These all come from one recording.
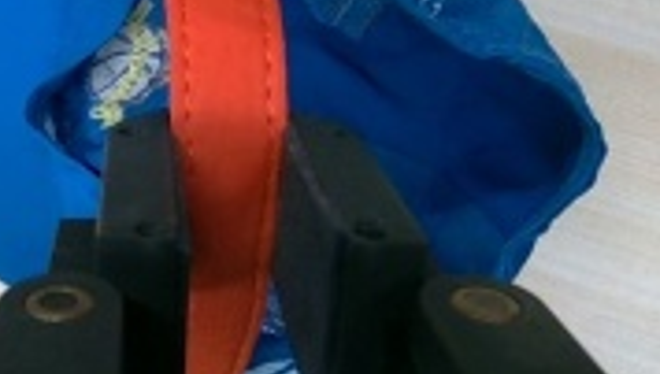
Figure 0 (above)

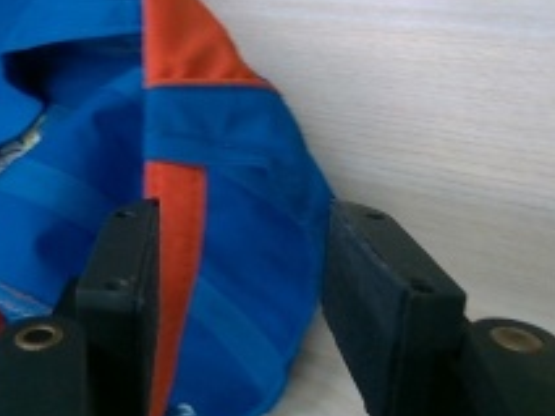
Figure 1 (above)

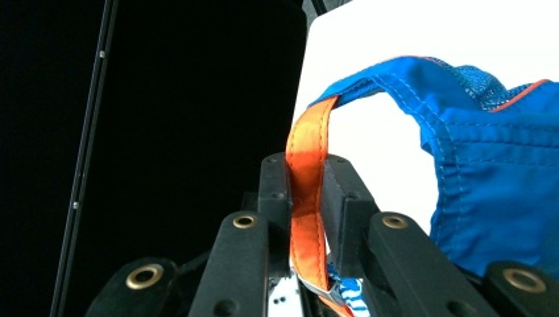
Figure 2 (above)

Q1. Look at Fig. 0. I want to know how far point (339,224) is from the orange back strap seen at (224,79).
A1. 1.5 in

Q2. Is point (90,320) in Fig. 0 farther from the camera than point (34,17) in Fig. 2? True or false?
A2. false

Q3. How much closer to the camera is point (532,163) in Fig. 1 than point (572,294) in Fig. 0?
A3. 5.4 in

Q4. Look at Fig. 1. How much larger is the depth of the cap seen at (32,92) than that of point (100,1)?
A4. 1.7 in

